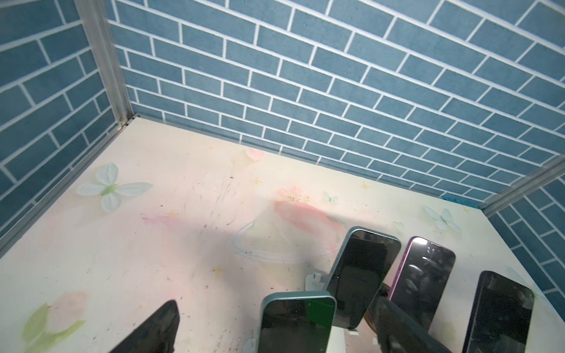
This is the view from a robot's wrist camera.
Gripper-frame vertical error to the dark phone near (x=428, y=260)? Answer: down by 5.4 inches
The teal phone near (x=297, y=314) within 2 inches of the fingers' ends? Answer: nope
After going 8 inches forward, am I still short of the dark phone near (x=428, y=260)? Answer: nope
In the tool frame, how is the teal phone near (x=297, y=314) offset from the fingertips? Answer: right by 0.7 inches; down by 3.2 inches; forward by 1.8 inches
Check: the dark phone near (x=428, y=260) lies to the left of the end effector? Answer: nope
